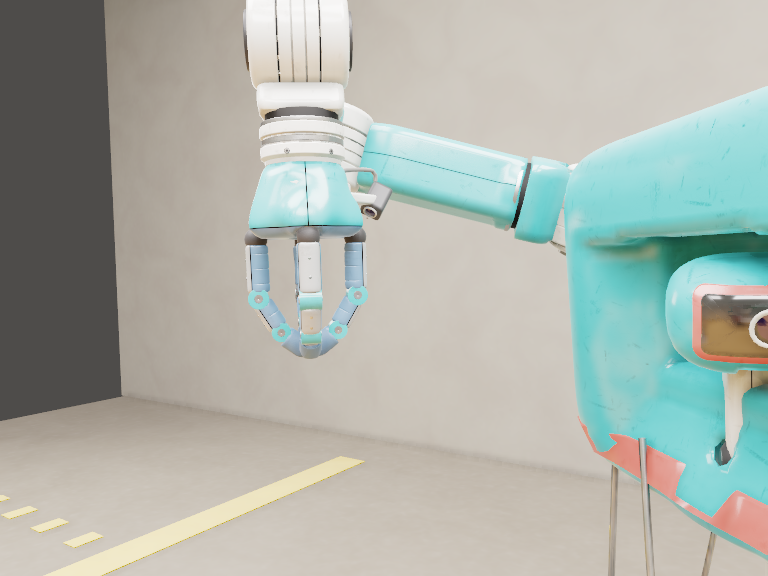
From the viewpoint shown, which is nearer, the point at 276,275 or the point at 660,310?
the point at 660,310

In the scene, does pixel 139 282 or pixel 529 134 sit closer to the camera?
pixel 529 134

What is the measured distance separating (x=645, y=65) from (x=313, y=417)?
273.9 cm

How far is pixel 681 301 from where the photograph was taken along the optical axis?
1.364 ft

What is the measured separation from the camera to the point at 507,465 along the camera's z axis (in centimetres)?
333.8

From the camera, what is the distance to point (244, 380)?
4.54m

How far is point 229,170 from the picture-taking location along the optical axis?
4522mm

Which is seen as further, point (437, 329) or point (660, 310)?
point (437, 329)

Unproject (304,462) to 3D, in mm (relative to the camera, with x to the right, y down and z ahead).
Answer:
(-423, 929, 3480)

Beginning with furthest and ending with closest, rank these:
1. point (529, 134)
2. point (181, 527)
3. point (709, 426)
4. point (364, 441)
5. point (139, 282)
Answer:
point (139, 282) → point (364, 441) → point (529, 134) → point (181, 527) → point (709, 426)

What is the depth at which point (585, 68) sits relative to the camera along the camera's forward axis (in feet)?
10.00

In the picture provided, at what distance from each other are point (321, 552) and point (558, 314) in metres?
1.58

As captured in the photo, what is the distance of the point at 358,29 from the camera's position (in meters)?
3.81

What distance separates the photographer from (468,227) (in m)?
3.45

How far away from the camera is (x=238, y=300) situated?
4.54m

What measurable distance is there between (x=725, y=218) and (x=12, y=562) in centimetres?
273.4

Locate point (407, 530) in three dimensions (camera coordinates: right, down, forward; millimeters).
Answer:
(92, 953, 2571)

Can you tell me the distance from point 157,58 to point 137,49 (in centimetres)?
27.5

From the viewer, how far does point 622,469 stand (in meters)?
0.58

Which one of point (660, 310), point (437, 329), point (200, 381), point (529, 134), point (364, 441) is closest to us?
point (660, 310)

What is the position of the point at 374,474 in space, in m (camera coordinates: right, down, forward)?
(-0.047, 0.928, 3.254)

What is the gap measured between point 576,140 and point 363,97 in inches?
52.12

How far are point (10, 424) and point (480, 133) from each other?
3.71 metres
